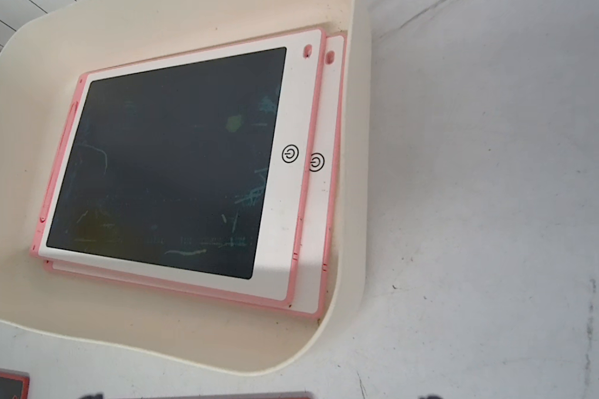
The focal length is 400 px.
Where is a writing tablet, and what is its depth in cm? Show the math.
Pixel: (174, 201)
Edges: (160, 287), (191, 52)
Size in pixels = sqrt((191 - 160)^2 + (287 - 52)^2) = 237 px
Actual size ≈ 19.0 cm
Depth = focal length * actual size / size in pixels = 400 * 19.0 / 237 = 32.1 cm
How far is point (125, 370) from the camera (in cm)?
31.0
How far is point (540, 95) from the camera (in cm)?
22.2
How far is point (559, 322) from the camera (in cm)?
19.2
